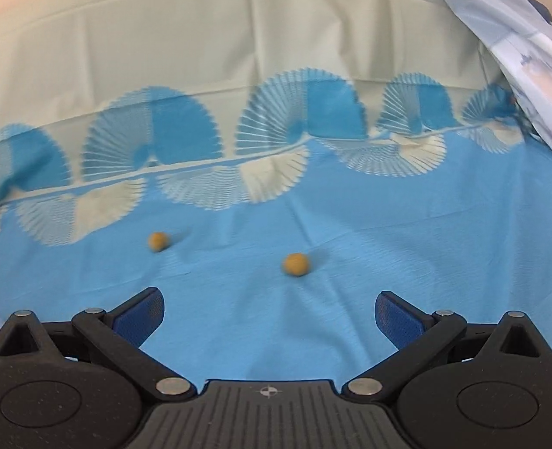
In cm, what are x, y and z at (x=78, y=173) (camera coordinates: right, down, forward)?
(-36.8, -9.4, 52.2)

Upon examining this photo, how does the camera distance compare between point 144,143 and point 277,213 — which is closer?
point 277,213

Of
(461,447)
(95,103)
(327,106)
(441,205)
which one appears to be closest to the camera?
(461,447)

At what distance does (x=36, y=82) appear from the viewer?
0.435 m

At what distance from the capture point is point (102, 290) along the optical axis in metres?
0.350

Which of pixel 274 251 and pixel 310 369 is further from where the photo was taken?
pixel 274 251

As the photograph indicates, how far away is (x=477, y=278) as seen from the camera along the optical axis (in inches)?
12.51

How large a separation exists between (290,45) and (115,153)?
37.8cm

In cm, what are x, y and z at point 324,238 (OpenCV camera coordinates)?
(6.0, 1.7, 40.0)

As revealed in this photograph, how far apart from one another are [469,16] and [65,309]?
95.6 centimetres

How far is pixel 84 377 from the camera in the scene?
0.054m

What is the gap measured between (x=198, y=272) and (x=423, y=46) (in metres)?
0.669

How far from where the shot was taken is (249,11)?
1.645ft

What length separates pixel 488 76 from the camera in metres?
0.662

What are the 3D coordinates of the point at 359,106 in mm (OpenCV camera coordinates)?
(162, -225, 584)

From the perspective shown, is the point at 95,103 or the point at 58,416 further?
the point at 95,103

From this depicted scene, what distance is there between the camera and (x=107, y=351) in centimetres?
6.7

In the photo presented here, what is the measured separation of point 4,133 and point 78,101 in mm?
175

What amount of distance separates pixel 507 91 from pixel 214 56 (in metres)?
0.785

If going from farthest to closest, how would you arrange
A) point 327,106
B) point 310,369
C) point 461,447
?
point 327,106 → point 310,369 → point 461,447

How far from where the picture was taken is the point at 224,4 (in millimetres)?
485

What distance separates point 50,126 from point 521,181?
844 mm

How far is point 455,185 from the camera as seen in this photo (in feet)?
1.555
